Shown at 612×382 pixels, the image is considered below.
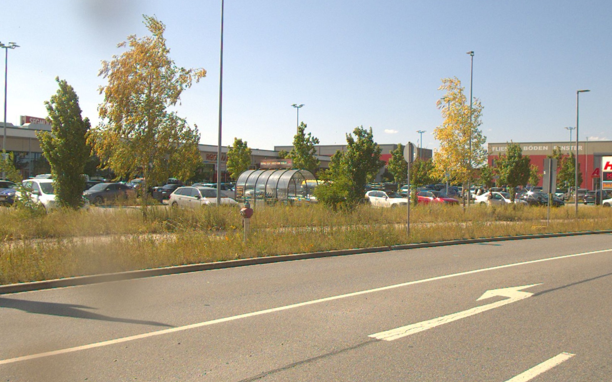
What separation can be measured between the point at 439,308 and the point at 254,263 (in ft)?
16.9

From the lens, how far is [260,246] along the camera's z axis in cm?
1322

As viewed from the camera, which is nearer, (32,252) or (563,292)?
(563,292)

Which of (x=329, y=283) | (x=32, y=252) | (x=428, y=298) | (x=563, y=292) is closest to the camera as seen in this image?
(x=428, y=298)

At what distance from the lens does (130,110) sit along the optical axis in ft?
63.0

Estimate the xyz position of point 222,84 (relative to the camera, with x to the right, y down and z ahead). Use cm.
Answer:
(-393, -481, 2940)

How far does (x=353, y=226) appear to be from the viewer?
1808cm

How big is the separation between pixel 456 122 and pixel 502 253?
63.6 feet

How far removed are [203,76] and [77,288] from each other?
461 inches

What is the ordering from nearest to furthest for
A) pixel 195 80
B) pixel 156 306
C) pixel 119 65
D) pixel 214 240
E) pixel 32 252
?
pixel 156 306 < pixel 32 252 < pixel 214 240 < pixel 119 65 < pixel 195 80

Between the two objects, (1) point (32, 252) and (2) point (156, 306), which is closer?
(2) point (156, 306)

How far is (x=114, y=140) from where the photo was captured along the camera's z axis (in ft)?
63.7

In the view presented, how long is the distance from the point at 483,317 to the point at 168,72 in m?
15.1

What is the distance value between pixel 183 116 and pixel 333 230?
255 inches

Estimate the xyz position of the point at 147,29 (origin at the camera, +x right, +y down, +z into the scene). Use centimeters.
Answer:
(-498, -488, 1973)

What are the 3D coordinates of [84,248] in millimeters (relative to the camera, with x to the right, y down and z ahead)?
(-3949, 981, 11338)

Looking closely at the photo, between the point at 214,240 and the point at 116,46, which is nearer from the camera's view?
the point at 214,240

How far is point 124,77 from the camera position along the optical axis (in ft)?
63.1

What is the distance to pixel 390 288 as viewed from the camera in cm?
905

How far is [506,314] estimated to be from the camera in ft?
23.7

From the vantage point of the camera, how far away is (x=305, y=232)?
1668 centimetres

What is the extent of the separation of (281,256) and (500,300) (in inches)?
223

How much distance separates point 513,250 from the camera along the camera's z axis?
48.9ft
